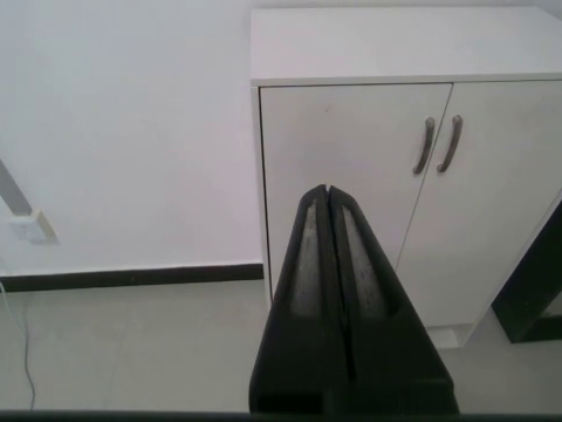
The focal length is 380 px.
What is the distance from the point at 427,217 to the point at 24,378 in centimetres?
122.8

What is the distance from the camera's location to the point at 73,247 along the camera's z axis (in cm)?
120.8

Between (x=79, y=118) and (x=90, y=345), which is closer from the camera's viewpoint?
(x=79, y=118)

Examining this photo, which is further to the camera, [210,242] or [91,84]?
[210,242]

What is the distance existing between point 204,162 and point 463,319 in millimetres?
830

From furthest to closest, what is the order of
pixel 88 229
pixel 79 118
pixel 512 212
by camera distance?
1. pixel 88 229
2. pixel 79 118
3. pixel 512 212

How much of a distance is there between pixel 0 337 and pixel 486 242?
1444 millimetres

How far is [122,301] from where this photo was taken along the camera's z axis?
1301mm

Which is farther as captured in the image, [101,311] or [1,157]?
[101,311]

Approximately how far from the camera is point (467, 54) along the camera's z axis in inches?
22.84

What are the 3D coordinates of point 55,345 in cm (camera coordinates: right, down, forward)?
(-70.8, 42.2, 120.7)

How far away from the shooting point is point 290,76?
51.8 cm

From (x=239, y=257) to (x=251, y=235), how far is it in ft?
0.40

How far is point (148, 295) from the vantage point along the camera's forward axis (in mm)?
1312

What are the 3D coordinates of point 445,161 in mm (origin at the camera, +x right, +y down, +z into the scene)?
(278, -84, 631)

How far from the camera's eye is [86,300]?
1307 mm

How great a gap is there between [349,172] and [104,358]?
39.17 inches

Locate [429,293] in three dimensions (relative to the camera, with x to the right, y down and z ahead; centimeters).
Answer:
(37.0, 20.7, 93.0)

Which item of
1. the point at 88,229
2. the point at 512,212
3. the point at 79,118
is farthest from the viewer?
the point at 88,229

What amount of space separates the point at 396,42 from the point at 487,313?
1.02m

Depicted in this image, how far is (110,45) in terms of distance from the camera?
2.593ft

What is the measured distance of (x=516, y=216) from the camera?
74.6 centimetres

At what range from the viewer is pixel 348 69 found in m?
0.54
